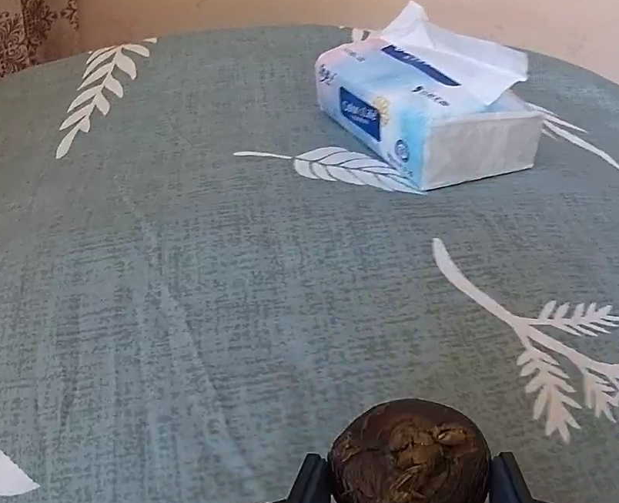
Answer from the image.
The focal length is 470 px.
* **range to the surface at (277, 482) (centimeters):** 13.3
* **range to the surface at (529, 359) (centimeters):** 16.7
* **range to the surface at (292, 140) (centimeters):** 29.4
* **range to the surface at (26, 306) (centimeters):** 18.8
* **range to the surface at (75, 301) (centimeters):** 19.1
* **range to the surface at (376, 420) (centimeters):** 11.2
